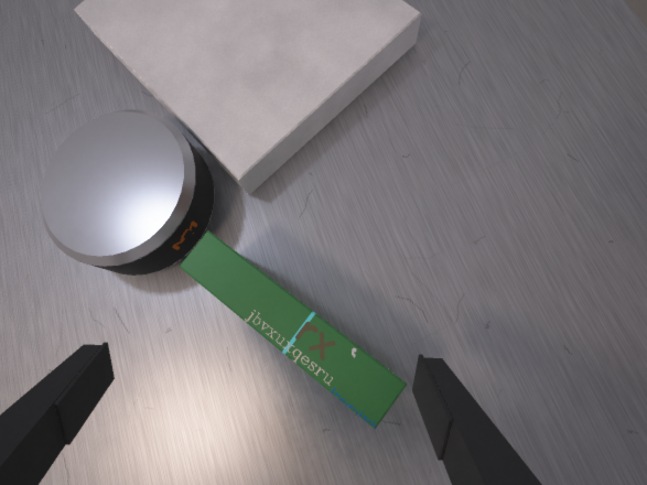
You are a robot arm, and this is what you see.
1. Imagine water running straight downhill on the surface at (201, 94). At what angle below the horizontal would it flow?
around 0°
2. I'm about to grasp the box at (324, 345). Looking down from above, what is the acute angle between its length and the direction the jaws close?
around 36°
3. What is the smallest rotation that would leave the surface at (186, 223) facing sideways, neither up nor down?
around 1°
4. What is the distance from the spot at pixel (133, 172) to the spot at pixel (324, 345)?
around 0.126 metres
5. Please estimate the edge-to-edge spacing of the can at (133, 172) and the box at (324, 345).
around 0.021 metres
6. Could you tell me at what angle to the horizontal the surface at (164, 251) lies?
around 90°
